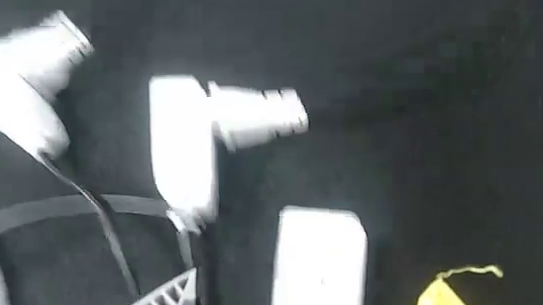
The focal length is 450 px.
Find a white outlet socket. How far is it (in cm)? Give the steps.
Pixel: (318, 275)
Edge pixels: (272, 294), (363, 301)
Size in the image = sqrt((363 - 272)^2 + (301 - 294)^2) = 91 px
Real size: about 3.4 cm
Depth = focal length * real size / size in the image = 450 * 3.4 / 91 = 16.8 cm
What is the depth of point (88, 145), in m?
0.234
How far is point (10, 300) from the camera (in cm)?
21.4
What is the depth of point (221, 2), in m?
0.244
